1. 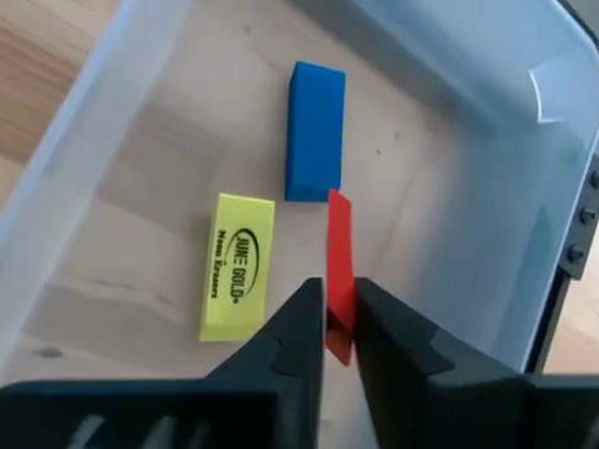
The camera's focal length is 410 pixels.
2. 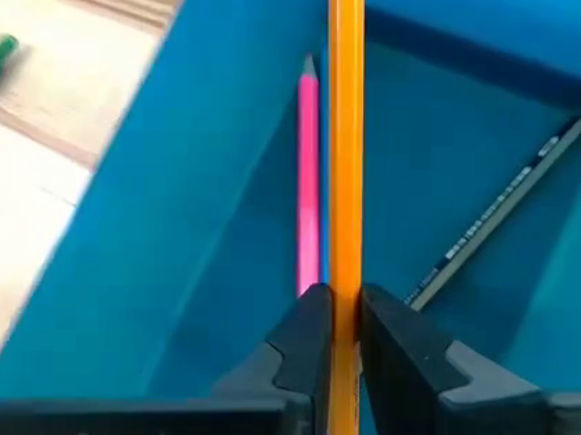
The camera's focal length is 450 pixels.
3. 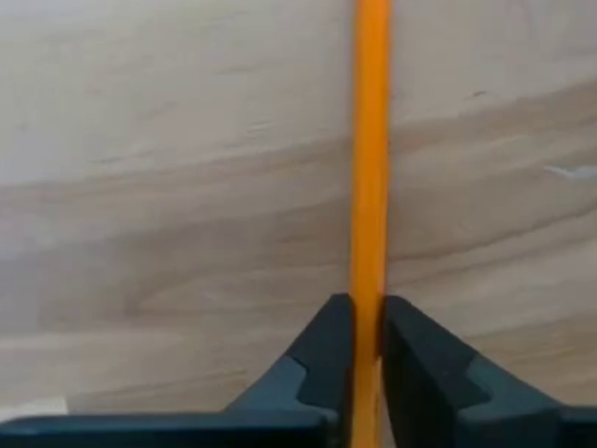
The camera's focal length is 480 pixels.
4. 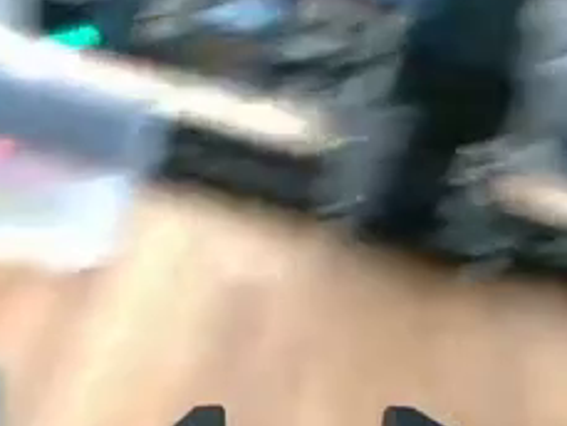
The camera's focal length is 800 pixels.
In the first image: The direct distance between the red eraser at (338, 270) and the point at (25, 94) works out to 10.2 cm.
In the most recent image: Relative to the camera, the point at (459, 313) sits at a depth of 51.6 cm.
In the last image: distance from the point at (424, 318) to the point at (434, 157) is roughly 11.6 cm
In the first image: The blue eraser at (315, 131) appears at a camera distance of 14.4 cm.
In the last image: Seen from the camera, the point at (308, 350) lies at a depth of 44.7 cm.
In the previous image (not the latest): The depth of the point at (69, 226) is 11.2 cm.
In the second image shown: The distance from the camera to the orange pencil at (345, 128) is 10.2 cm.
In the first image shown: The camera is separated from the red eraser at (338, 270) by 9.7 cm.
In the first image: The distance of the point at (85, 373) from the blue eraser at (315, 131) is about 10.9 cm.
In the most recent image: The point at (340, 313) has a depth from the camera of 48.5 cm.
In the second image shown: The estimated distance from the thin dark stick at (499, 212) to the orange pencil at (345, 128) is 7.2 cm.
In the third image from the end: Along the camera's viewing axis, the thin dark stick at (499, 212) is 14.4 cm out.
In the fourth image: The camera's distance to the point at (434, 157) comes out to 55.3 cm.
